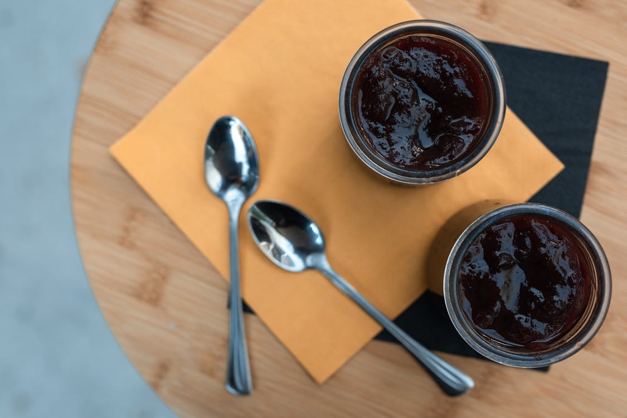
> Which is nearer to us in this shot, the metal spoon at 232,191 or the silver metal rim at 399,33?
The silver metal rim.
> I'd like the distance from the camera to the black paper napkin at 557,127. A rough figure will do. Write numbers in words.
Twelve inches.
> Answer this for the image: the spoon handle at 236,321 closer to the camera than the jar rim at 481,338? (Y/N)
N.
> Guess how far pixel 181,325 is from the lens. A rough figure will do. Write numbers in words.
Thirteen inches.
